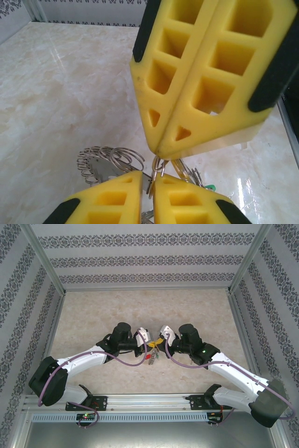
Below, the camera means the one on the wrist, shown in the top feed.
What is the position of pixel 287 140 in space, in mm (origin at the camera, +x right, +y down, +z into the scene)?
(223, 43, 287)

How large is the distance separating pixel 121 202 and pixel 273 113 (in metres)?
0.346

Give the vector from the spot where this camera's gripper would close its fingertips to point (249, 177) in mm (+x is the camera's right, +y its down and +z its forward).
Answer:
(142, 55, 159)

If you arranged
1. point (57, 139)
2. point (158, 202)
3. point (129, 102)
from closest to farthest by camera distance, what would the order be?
point (158, 202)
point (57, 139)
point (129, 102)

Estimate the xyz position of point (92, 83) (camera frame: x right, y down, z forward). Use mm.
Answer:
(-116, -66, 398)

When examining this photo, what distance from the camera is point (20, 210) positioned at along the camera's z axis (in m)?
0.240

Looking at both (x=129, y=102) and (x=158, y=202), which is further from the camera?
(x=129, y=102)

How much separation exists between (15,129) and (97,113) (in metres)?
0.147

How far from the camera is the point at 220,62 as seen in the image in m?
0.060

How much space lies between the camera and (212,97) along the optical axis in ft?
0.212

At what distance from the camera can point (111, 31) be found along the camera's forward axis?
0.546m

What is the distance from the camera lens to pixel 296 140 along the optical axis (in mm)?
287

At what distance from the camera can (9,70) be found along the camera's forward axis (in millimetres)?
442

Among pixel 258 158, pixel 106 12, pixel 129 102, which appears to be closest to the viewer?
pixel 258 158

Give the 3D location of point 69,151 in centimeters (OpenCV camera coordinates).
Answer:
(-12.3, 6.1, 29.2)

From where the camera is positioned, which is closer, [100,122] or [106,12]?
[100,122]

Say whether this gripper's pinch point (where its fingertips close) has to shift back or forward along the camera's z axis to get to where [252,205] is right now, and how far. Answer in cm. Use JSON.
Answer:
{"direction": "forward", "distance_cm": 13.7}

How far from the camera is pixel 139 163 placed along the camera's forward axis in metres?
0.274

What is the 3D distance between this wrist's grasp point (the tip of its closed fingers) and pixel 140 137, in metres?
0.211

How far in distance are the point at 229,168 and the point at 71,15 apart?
70.1 centimetres

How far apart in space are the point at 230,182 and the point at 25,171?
0.981ft

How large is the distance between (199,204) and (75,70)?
431mm

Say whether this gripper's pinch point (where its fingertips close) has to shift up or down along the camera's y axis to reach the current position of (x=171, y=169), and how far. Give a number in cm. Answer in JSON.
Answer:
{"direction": "down", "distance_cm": 4.7}

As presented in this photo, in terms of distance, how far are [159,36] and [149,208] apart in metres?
0.226

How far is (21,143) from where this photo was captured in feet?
1.007

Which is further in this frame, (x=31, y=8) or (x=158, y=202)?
(x=31, y=8)

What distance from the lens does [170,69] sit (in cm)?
6.6
